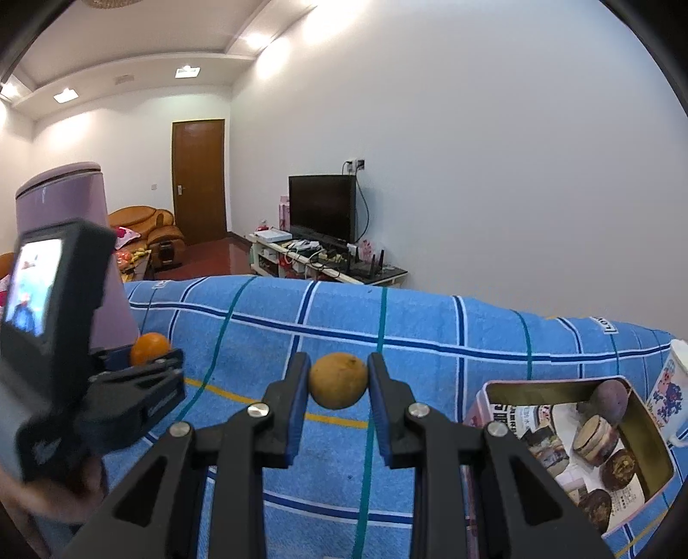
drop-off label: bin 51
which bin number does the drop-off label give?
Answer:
bin 51
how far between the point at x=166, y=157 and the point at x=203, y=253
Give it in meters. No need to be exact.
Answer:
~1.8 m
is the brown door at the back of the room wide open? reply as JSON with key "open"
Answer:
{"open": "no"}
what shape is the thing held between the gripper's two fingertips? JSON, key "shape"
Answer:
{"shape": "round"}
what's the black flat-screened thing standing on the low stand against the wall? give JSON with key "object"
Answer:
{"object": "TV"}
